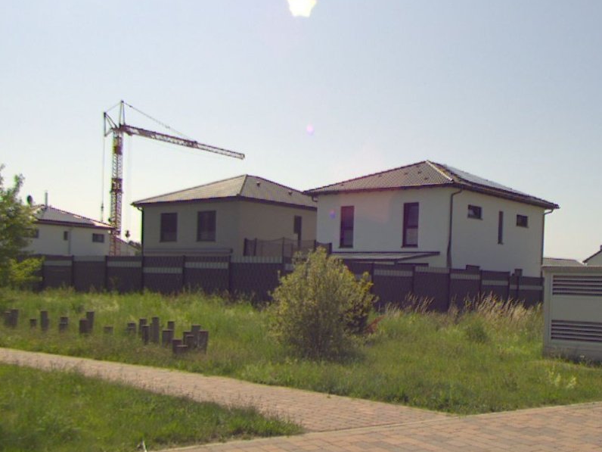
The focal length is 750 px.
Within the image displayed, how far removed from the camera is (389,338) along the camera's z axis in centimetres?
1497

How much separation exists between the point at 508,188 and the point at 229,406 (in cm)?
3613

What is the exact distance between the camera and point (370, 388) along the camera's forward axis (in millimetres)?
9155

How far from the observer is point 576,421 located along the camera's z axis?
747 cm

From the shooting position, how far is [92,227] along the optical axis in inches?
2930

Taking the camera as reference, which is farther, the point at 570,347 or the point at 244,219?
the point at 244,219

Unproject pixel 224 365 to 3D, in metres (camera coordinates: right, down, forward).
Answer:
(-1.11, 1.98, 11.07)

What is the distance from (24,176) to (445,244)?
20.3 m

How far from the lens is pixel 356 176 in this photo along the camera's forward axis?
42.9 meters

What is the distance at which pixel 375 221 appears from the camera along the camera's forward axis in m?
39.8

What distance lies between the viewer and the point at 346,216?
44131mm

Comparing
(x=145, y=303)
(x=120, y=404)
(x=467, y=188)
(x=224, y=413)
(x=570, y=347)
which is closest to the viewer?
(x=224, y=413)

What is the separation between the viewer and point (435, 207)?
37.2 metres

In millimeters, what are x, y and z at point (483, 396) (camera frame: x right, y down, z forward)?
(2145, 1914, 8542)

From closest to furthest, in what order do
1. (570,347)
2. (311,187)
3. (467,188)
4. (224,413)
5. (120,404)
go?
(224,413) → (120,404) → (570,347) → (467,188) → (311,187)

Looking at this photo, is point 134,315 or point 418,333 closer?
point 418,333

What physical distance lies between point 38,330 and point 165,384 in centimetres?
808

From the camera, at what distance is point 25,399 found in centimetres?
678

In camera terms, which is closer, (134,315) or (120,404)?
(120,404)

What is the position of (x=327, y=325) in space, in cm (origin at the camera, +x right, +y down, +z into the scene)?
(46, 161, 1256)

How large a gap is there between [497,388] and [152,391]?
4.23 m

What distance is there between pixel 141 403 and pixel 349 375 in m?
3.18

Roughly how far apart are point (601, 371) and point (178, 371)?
6.30m
